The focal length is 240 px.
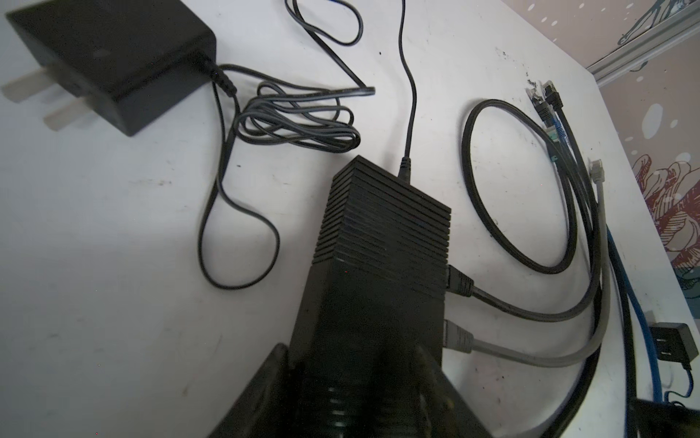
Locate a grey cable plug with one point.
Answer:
(458, 338)

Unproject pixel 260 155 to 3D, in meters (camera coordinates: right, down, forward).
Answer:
(-0.044, -0.027, 0.124)

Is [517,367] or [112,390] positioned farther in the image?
[517,367]

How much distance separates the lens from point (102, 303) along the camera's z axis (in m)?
0.083

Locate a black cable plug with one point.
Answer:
(460, 282)

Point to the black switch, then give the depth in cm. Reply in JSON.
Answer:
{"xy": [382, 227], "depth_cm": 11.1}

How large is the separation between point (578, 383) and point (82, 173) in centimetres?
33.9

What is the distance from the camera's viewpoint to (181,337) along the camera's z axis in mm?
91

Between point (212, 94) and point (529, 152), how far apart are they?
316mm

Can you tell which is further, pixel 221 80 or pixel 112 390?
pixel 221 80

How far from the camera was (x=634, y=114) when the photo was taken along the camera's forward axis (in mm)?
536

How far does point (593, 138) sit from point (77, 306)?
0.627 metres

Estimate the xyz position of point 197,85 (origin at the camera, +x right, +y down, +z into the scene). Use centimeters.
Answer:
(-7.0, -5.6, 11.4)

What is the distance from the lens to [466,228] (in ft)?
0.615

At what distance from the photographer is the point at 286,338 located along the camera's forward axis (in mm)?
107

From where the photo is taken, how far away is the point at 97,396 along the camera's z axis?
0.253 feet

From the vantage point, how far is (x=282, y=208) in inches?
4.81

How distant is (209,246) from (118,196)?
3.6 cm

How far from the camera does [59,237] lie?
0.083 m

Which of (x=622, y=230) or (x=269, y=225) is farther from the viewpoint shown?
(x=622, y=230)
